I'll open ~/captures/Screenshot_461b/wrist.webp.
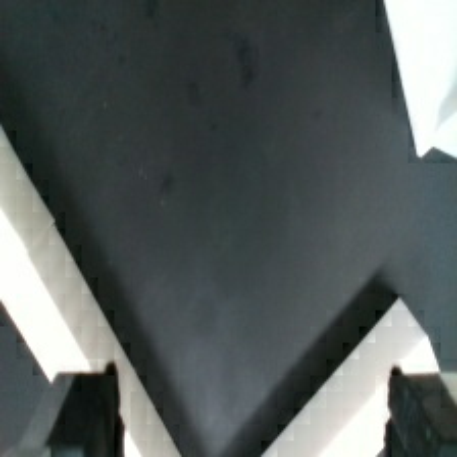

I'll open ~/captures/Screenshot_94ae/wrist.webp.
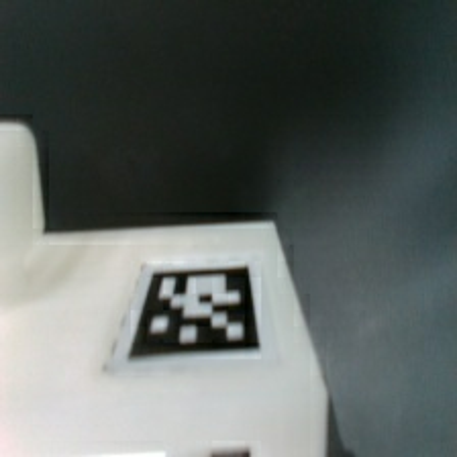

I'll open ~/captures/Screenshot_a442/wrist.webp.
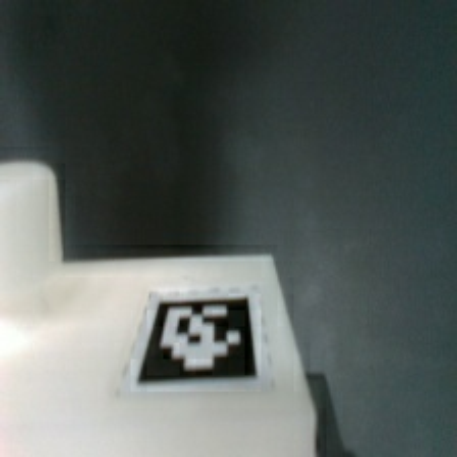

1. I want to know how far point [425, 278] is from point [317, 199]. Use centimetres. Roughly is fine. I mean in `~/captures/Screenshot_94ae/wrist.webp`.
4 centimeters.
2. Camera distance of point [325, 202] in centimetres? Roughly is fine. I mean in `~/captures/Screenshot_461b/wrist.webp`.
20 centimeters.
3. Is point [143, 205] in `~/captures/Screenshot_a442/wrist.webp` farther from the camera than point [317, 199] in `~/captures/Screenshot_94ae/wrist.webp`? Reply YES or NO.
YES.
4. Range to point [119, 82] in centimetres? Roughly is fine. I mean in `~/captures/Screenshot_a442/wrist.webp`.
12 centimeters.
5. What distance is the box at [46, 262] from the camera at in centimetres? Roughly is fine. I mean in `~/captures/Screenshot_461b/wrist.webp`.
18 centimeters.
